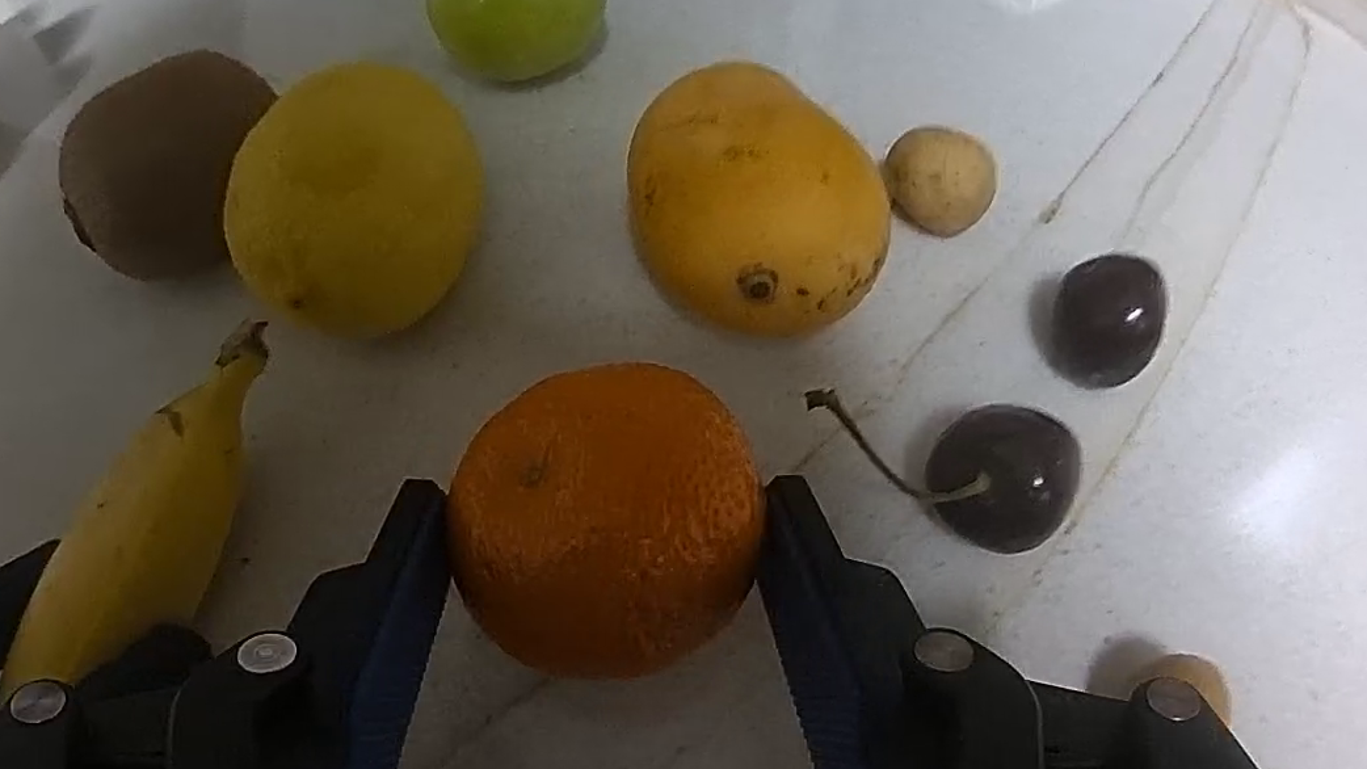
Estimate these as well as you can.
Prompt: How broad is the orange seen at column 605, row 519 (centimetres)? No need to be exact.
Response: 4 cm

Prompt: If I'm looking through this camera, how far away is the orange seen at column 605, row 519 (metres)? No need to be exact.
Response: 0.10 m

